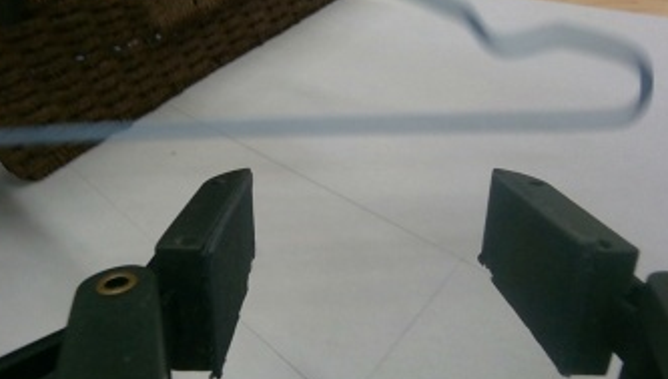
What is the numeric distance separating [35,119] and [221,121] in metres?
0.129

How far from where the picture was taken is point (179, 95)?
38.1cm

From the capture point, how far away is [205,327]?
71mm

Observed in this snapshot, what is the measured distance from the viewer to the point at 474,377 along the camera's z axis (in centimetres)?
17.9

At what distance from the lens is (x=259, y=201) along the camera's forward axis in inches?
10.71

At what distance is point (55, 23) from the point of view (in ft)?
0.944

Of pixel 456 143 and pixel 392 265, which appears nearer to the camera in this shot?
pixel 392 265

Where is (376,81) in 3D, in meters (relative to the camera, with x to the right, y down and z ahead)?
(0.034, -0.087, 0.350)

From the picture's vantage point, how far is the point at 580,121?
278 millimetres

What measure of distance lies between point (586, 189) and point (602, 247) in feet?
0.630

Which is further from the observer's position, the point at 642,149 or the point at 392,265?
the point at 642,149

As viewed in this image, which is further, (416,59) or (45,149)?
(416,59)

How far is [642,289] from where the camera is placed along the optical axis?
0.069 m

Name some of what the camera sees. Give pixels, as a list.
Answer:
- hanger (556, 41)

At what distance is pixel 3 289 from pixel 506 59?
379mm

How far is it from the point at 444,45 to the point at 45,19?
0.987 ft

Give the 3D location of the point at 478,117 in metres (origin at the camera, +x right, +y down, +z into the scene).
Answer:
(0.099, -0.049, 0.297)

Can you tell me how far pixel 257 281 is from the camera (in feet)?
0.753
